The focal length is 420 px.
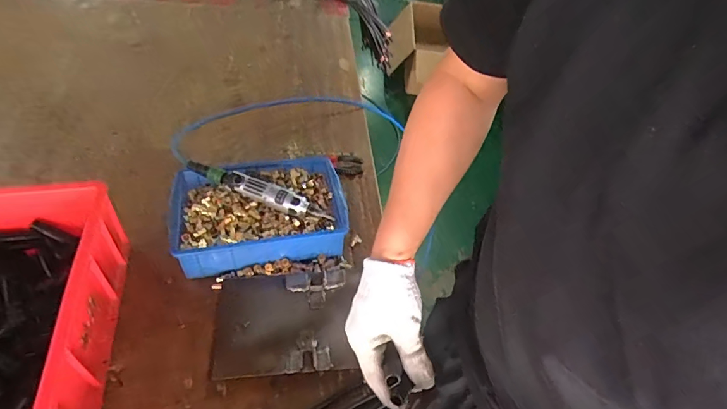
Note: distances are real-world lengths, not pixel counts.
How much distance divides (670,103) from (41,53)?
4.728 feet

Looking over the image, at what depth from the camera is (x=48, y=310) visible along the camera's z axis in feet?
1.958

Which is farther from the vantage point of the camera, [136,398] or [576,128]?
[136,398]

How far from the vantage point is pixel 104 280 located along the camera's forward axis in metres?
0.634

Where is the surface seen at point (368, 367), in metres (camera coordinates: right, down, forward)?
(0.005, 0.167, 0.428)

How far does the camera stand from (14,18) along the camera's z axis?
1199 mm

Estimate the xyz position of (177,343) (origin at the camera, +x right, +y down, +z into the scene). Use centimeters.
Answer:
(-28.9, 21.6, 65.6)

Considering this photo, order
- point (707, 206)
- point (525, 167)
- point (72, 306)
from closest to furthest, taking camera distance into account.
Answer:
point (707, 206) → point (525, 167) → point (72, 306)

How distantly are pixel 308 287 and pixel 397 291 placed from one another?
307 mm

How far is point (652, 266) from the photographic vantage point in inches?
8.74

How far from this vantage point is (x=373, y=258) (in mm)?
455

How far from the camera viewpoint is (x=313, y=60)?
1287mm

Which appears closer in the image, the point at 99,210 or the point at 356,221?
the point at 99,210

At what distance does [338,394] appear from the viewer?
61.2 cm

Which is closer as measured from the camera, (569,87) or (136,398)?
(569,87)

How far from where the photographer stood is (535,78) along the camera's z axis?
282mm

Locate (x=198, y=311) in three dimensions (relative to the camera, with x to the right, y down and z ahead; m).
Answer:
(-0.272, 0.176, 0.695)

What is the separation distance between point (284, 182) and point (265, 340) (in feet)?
0.988

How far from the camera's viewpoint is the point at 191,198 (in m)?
0.777

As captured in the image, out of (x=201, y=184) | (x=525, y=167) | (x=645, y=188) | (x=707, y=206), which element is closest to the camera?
(x=707, y=206)

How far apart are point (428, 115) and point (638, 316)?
0.302 metres

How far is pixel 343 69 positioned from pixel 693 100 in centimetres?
115.7

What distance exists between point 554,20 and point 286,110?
34.24 inches
